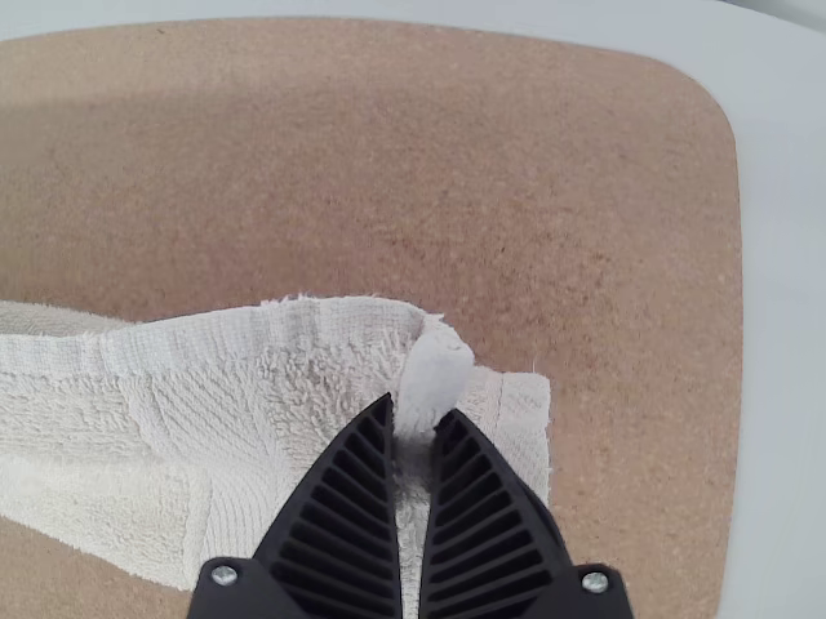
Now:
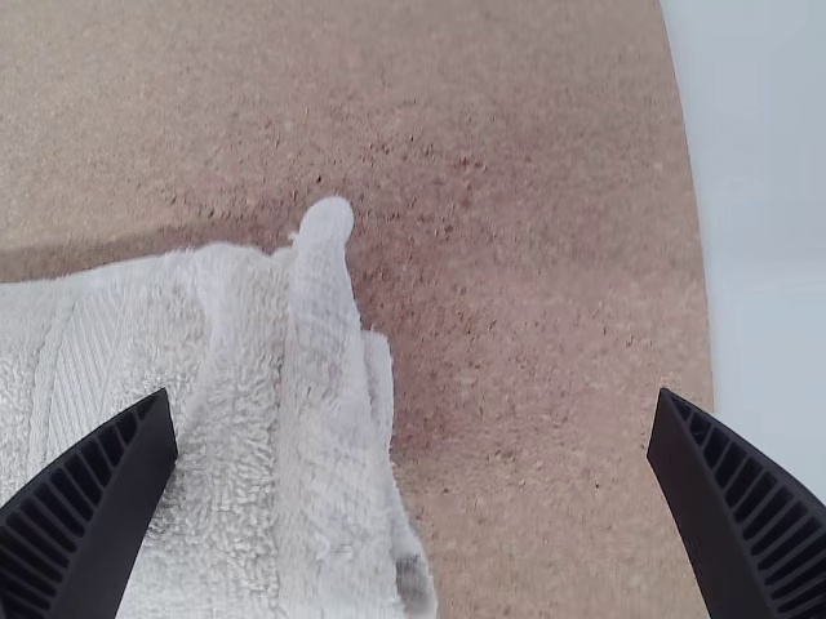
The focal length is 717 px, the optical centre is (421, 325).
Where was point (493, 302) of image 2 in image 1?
[609, 349]
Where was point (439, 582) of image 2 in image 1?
hidden
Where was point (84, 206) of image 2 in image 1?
[317, 230]
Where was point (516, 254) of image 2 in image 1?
[627, 321]
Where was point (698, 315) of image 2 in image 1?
[736, 377]
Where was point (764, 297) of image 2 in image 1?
[780, 373]
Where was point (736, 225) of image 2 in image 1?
[767, 323]
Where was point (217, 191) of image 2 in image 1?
[428, 242]
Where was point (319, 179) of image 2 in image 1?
[503, 249]
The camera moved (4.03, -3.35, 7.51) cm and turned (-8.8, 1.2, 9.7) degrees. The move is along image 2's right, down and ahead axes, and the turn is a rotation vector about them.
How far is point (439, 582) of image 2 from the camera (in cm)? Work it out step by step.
Same point in image 1: hidden, so can't triangulate
Depth: about 15.3 cm
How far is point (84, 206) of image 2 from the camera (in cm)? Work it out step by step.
Same point in image 1: (317, 230)
Lens distortion: too large to triangulate
Depth: about 17.3 cm
